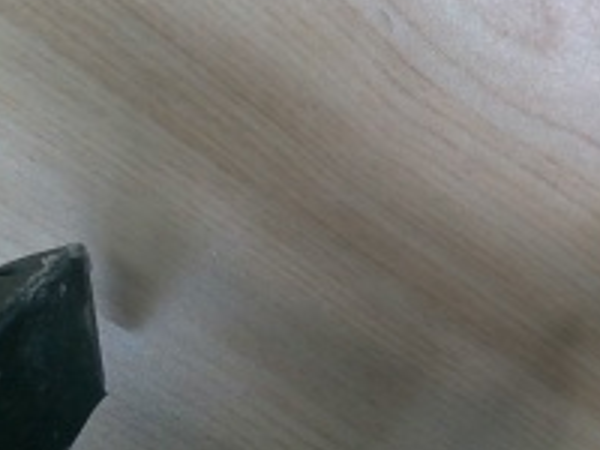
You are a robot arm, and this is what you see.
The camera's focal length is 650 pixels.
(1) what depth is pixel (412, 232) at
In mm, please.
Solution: It's roughly 101 mm from the lens.
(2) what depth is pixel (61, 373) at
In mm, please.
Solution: It's roughly 81 mm from the lens.
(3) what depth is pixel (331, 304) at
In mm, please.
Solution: It's roughly 104 mm from the lens.
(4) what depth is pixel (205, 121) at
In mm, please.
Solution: It's roughly 98 mm from the lens.
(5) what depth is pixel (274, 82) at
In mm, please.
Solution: It's roughly 96 mm from the lens.
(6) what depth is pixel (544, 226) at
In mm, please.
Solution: It's roughly 99 mm from the lens.
